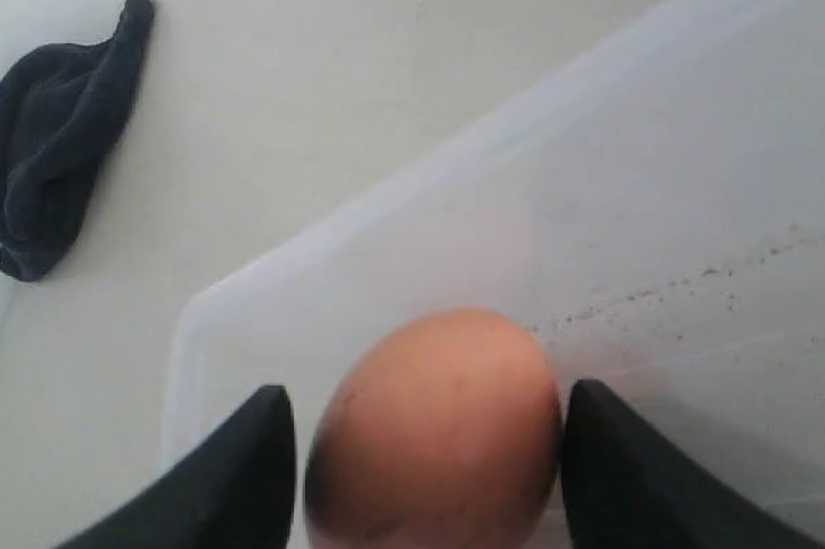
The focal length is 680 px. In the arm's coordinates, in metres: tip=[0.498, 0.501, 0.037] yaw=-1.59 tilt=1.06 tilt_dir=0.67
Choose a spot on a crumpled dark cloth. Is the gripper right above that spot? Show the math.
Crumpled dark cloth: pixel (55, 140)
Going straight down, the gripper lands at: (425, 431)
Offset right in the image ≈ -0.321 m
Offset up in the image ≈ 0.194 m
Image right, in the arm's axes = (cos(yaw), sin(yaw)) = (cos(-1.59), sin(-1.59)) = (-0.019, -1.000)
Image up, in the arm's axes = (-sin(yaw), cos(yaw)) = (1.000, -0.019)
Move = offset right × image right + offset up × image up = -0.321 × (-0.019, -1.000) + 0.194 × (1.000, -0.019) = (0.200, 0.317) m
Target = tip + move = (0.498, 0.501) + (0.200, 0.317) = (0.698, 0.818) m
Distance to move = √(0.200² + 0.317²) = 0.375 m
Lined up (within 0.02 m)? 0.375 ≥ 0.02, so no
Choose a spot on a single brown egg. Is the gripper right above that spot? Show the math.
Single brown egg: pixel (434, 453)
Going straight down, the gripper lands at: (425, 431)
Offset right in the image ≈ 0.015 m
Offset up in the image ≈ -0.006 m
Image right, in the arm's axes = (cos(yaw), sin(yaw)) = (cos(-1.59), sin(-1.59)) = (-0.019, -1.000)
Image up, in the arm's axes = (-sin(yaw), cos(yaw)) = (1.000, -0.019)
Move = offset right × image right + offset up × image up = 0.015 × (-0.019, -1.000) + (-0.006) × (1.000, -0.019) = (-0.006, -0.015) m
Target = tip + move = (0.498, 0.501) + (-0.006, -0.015) = (0.492, 0.486) m
Distance to move = √((-0.006)² + (-0.015)²) = 0.016 m
Lined up (within 0.02 m)? 0.016 < 0.02, so yes
